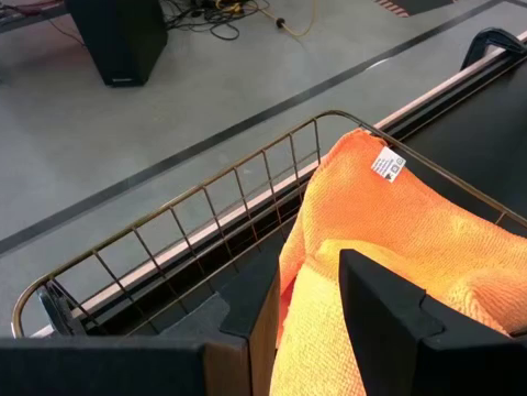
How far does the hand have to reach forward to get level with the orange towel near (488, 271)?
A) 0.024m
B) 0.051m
B) 0.051m
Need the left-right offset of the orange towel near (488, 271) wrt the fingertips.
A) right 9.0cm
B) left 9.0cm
A) right 9.0cm
